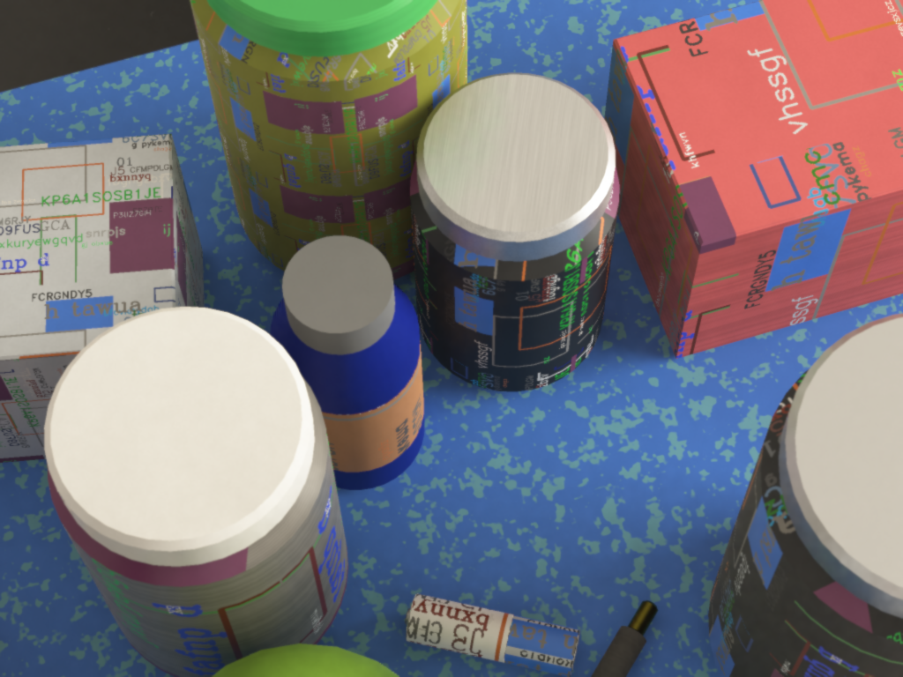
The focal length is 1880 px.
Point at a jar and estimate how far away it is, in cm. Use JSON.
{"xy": [513, 230], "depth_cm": 50.9}
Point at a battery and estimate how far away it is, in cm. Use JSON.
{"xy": [492, 635], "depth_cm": 54.8}
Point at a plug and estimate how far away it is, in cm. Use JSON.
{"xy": [627, 643], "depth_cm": 55.2}
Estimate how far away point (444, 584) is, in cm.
57.0
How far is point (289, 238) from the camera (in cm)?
58.7
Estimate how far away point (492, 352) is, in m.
0.568
